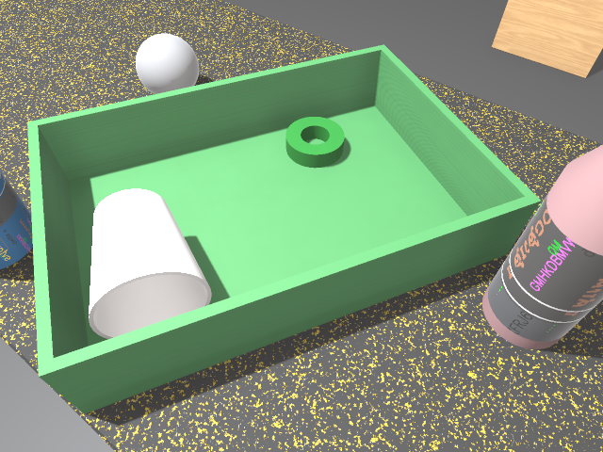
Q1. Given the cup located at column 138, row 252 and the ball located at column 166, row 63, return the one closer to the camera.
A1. the cup

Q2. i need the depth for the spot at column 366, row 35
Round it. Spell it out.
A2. one hundred ninety-four centimetres

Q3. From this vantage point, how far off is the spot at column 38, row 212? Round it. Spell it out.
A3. thirty-five centimetres

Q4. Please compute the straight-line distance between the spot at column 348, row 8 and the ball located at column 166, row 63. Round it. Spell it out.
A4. one hundred eighty-two centimetres

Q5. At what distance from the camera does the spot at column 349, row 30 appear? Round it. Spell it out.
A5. one hundred ninety-six centimetres

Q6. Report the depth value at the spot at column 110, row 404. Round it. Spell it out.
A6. thirty-three centimetres

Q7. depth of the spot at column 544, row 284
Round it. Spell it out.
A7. thirty centimetres

